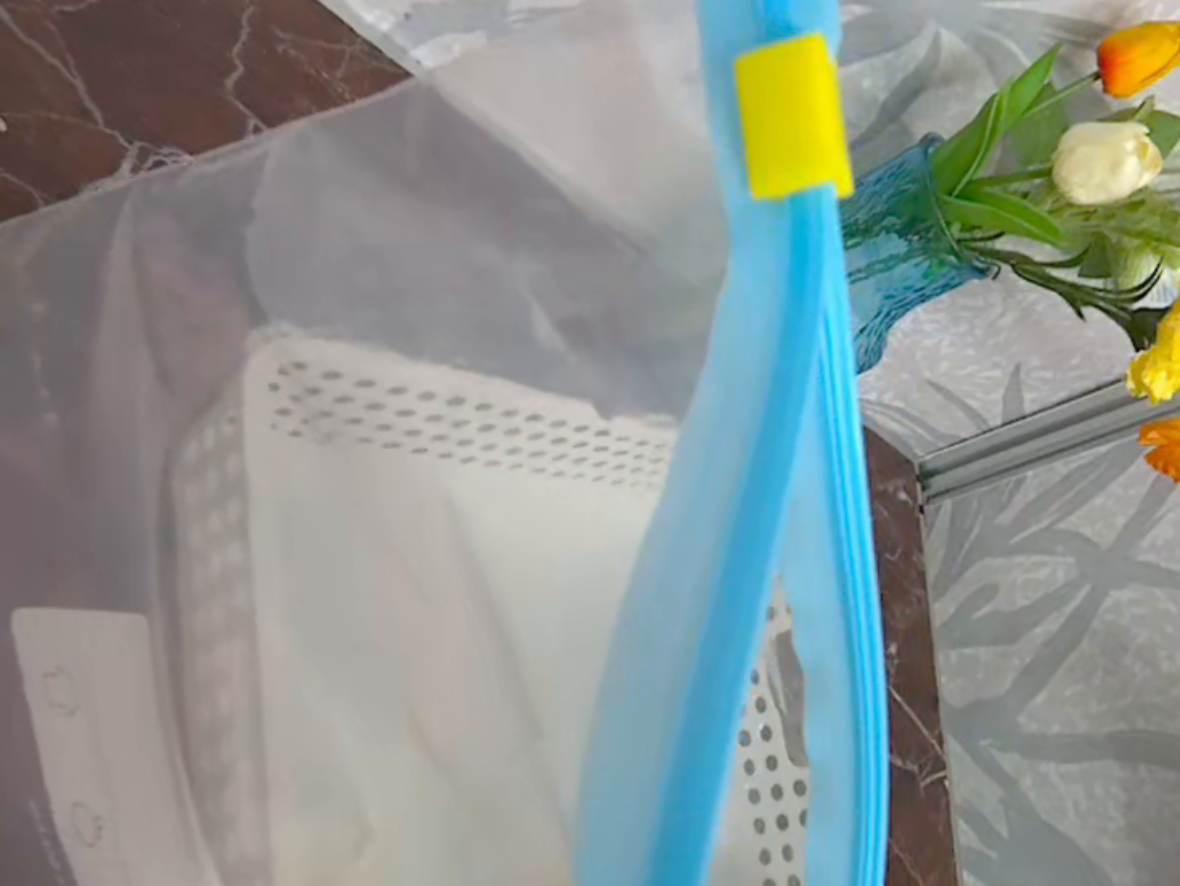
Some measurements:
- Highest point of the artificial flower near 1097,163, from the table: 11.9 inches.
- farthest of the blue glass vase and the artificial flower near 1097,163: The blue glass vase.
